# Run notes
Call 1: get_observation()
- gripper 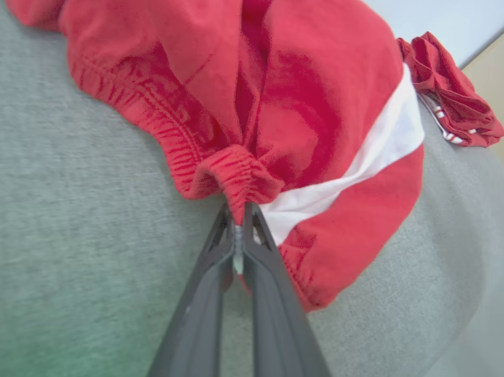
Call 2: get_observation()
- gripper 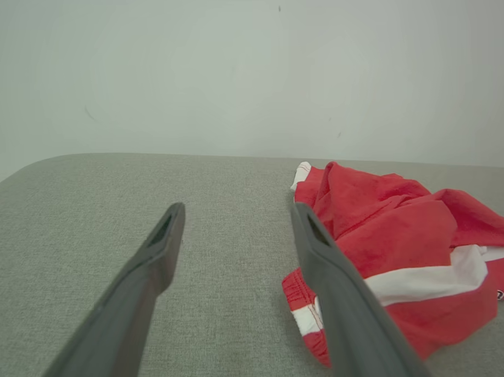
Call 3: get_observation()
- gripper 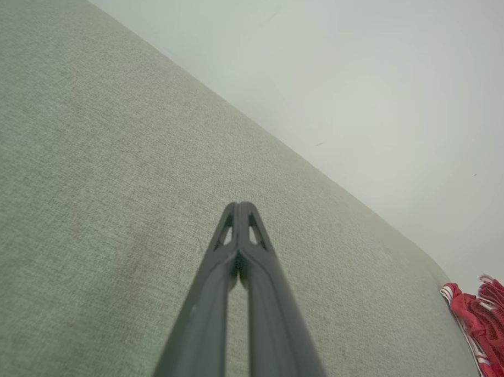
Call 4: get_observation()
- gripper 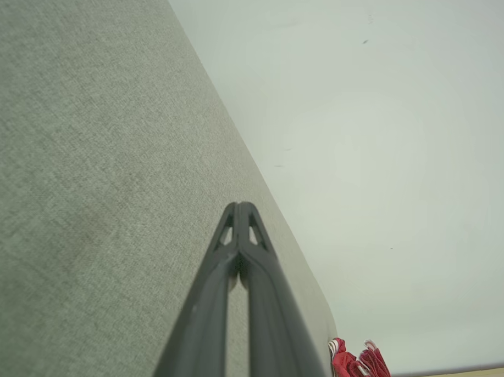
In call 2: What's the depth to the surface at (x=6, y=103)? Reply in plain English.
Roughly 50.6 cm from the viewpoint.
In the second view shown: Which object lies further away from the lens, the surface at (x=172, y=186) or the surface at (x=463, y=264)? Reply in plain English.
I'd go with the surface at (x=172, y=186).
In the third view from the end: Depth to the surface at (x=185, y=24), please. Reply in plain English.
Close to 48.8 cm.
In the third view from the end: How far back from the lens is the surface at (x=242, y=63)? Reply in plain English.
Somewhere near 53.5 cm.
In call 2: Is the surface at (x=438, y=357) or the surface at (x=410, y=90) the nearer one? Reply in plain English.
The surface at (x=438, y=357) is closer.
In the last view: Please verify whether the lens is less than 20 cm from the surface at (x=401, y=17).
no
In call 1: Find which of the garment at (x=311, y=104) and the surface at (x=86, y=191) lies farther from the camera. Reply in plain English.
the garment at (x=311, y=104)
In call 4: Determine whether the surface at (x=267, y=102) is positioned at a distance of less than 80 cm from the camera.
yes
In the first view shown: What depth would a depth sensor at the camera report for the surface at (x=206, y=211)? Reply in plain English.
It's 12.2 cm away.
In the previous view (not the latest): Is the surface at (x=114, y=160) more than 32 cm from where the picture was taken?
no
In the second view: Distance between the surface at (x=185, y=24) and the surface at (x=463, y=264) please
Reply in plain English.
It comes to 54.4 cm.
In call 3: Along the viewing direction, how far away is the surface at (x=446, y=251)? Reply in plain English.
Maybe 85.7 cm.
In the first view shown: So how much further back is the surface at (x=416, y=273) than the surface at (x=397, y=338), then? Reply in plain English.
Looks like 3.2 cm.
